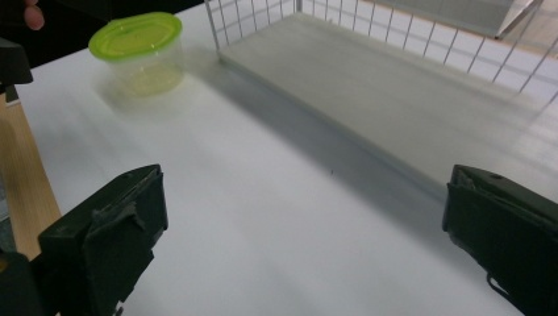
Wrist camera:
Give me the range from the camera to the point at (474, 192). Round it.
3 in

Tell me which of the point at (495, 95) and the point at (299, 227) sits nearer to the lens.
The point at (299, 227)

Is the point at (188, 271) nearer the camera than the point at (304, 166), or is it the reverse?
The point at (188, 271)

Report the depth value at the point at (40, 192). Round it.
11 in

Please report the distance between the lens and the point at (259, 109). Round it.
12 in

